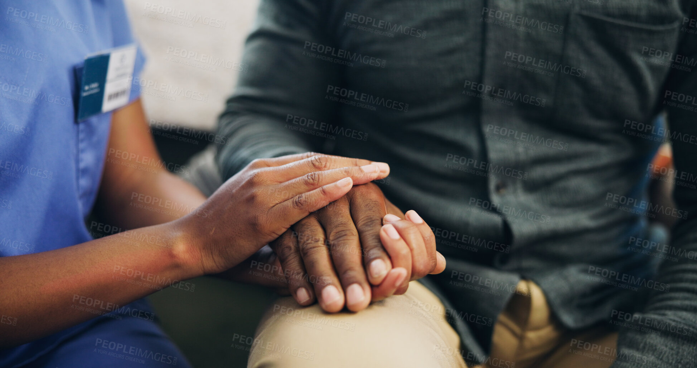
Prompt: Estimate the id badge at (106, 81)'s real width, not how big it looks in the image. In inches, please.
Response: It measures about 2.0 inches.

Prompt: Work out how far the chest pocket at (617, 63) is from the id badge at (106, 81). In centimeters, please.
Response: Just about 48.1 centimeters.

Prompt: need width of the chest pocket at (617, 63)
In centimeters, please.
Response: 10.8 centimeters

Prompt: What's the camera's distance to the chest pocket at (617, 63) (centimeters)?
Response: 49.3 centimeters.

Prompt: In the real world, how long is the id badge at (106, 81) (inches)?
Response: 3.3 inches.

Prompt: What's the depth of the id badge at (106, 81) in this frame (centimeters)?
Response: Somewhere near 47.8 centimeters.

